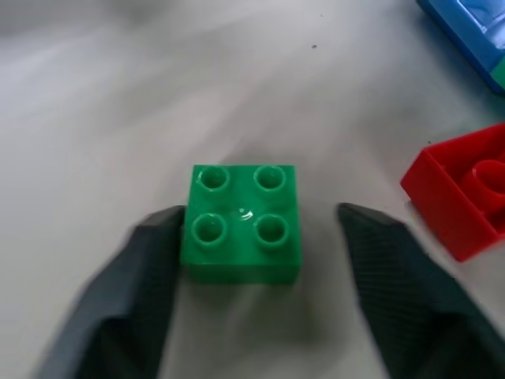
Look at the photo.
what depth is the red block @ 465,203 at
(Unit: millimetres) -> 87 mm
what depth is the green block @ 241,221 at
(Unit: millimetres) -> 86 mm
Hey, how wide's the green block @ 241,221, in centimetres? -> 3.2 cm
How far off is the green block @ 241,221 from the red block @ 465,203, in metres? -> 0.063 m
